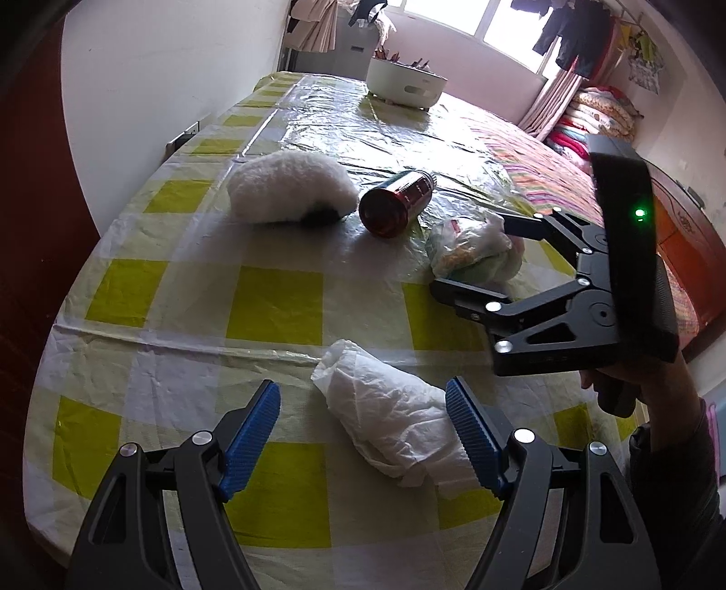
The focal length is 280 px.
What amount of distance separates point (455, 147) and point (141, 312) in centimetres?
54.9

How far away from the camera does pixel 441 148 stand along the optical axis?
422 mm

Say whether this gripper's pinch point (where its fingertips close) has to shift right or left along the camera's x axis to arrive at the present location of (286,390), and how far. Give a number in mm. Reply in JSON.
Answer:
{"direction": "left", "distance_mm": 39}

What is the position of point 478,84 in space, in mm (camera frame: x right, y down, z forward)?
(1076, -2095, 1807)

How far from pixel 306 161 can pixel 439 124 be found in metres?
0.55

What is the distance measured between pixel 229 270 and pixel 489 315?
158 millimetres

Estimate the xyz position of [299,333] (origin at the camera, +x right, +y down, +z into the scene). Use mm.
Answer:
(-36, 14, 154)

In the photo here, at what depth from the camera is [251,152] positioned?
263mm

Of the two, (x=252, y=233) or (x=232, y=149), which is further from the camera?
(x=232, y=149)

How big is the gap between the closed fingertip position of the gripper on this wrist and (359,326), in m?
0.04

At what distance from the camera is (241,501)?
9.5cm

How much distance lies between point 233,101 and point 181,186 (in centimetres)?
84.7

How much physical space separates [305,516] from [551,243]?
0.773 feet

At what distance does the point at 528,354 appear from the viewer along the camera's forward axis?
104 millimetres

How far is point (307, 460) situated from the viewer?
116mm

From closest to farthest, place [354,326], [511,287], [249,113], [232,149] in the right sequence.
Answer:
[354,326]
[511,287]
[232,149]
[249,113]

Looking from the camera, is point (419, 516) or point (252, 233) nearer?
point (419, 516)

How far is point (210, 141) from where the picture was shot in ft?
0.87

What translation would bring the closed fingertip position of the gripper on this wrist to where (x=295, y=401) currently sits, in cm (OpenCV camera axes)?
(-3.4, 1.2, 0.1)

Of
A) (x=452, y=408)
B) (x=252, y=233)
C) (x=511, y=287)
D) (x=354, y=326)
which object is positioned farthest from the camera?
(x=511, y=287)

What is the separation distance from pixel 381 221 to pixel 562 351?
157 millimetres

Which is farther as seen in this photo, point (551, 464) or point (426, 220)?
point (426, 220)

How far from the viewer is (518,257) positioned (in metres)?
0.20

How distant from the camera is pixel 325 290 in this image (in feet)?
0.58

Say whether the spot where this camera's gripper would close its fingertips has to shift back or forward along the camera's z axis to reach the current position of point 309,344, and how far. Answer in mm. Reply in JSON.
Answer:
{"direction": "forward", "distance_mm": 21}

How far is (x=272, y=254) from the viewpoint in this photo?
0.600 feet

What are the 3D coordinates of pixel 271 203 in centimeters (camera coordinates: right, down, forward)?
(-6.2, -7.0, 17.1)
